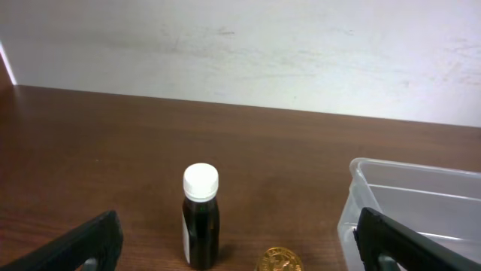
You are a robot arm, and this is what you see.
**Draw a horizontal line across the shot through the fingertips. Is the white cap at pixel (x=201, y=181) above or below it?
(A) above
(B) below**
A

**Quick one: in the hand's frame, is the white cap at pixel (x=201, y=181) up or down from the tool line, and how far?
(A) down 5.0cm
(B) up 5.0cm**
A

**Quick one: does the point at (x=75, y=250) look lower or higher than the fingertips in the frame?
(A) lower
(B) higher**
A

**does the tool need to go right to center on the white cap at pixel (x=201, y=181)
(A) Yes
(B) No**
B

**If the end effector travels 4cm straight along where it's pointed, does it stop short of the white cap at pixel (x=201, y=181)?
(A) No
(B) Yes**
B

